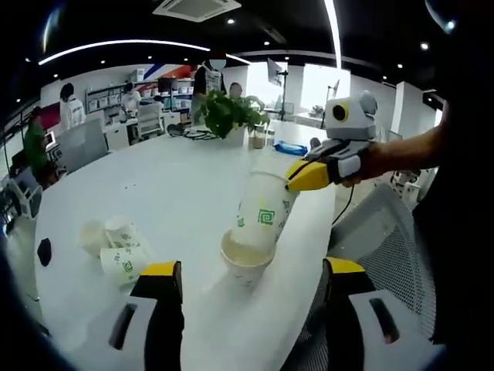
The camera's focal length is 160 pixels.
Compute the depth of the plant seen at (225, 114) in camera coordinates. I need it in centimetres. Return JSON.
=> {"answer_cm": 71.2}
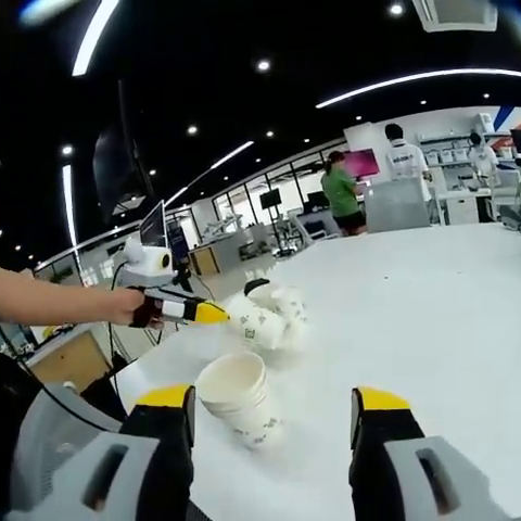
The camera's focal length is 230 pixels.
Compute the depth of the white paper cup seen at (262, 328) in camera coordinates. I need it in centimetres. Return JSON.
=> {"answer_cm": 33.2}
